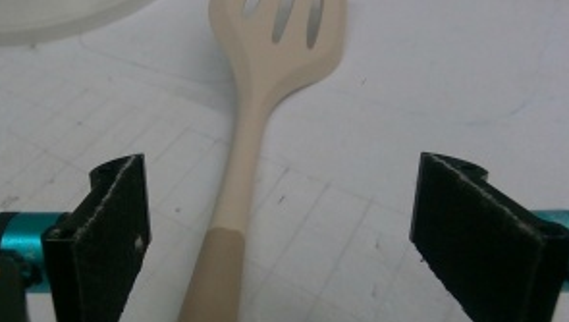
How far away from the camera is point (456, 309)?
14.5 cm

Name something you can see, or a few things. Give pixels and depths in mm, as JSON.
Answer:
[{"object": "spatula", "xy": [272, 58], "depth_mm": 220}]

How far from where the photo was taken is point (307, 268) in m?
0.157

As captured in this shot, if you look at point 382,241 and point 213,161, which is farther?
point 213,161

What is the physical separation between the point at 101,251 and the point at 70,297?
1.0 centimetres

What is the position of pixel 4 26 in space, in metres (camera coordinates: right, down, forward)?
(-0.201, -0.097, 0.280)

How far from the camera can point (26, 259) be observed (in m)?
0.069

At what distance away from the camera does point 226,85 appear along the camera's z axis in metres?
0.234

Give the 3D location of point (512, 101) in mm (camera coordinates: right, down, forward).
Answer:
(108, -29, 214)

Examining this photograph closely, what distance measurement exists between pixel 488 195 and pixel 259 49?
159 mm

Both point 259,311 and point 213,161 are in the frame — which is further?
point 213,161

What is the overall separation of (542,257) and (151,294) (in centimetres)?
12.6

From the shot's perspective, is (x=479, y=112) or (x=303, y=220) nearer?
(x=303, y=220)

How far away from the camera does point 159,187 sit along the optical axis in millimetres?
186

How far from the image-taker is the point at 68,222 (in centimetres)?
6.8

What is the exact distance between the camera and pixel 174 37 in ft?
0.894

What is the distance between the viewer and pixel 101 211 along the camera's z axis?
0.073 meters

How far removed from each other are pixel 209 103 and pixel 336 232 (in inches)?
4.05
